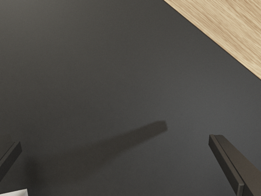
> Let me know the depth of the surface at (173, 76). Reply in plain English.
Maybe 168mm.
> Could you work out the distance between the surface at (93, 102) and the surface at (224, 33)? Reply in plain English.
About 1169mm.
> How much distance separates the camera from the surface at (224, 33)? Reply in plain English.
It's about 1181mm away.
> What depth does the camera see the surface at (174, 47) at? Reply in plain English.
Maybe 168mm.
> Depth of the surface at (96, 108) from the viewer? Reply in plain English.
It's 159mm away.
